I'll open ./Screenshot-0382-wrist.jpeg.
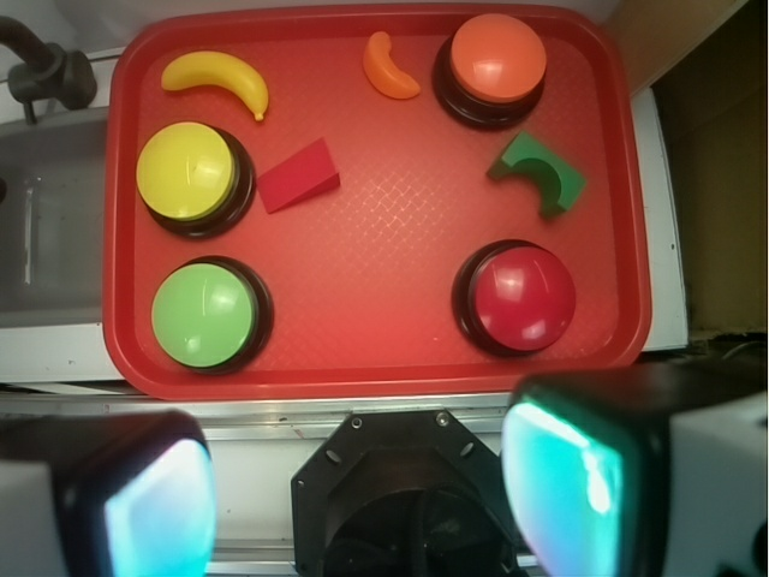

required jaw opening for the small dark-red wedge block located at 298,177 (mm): 34
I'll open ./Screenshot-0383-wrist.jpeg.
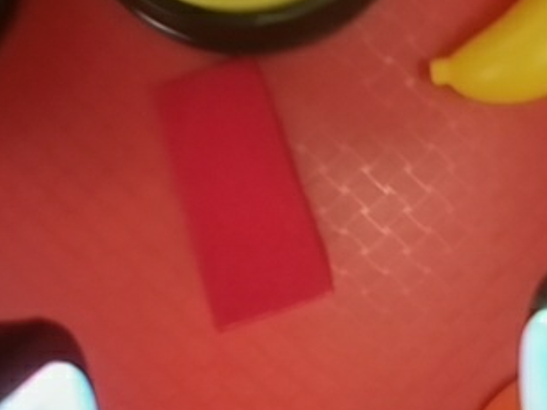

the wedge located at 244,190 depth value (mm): 149
